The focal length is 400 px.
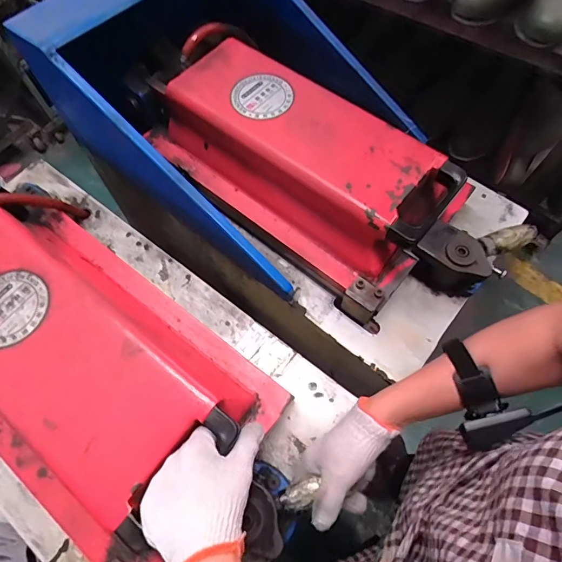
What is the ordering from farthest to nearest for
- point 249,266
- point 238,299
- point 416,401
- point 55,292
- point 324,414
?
point 238,299 > point 249,266 > point 324,414 > point 55,292 > point 416,401

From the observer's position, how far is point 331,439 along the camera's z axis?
45.6 centimetres

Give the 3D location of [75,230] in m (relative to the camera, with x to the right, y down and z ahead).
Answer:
(-0.328, -0.081, 0.632)

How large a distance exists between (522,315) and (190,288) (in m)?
0.45

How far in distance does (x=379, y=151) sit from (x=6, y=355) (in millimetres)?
545

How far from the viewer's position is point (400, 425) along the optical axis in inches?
17.28

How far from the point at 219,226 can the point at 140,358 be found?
222 millimetres

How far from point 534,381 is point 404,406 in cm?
13.2

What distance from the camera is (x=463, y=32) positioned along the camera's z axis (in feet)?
1.95

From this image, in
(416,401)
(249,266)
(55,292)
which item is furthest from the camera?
(249,266)

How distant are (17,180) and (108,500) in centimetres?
62.0

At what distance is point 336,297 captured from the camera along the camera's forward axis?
2.027 feet

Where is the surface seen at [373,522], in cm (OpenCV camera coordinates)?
(29.2, 76.2, 124.7)

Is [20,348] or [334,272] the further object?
[334,272]

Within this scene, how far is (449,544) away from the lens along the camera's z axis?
1.050 ft

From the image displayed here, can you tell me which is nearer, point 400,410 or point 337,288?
point 400,410

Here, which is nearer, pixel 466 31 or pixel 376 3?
pixel 466 31

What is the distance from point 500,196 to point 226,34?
0.56m

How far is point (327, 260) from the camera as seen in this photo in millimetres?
598

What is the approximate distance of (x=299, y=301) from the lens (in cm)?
61.9

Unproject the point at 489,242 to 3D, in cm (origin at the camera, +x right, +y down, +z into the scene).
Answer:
(30.8, -5.7, 58.5)

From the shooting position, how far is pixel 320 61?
0.74m

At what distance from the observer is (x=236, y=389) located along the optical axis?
513 millimetres
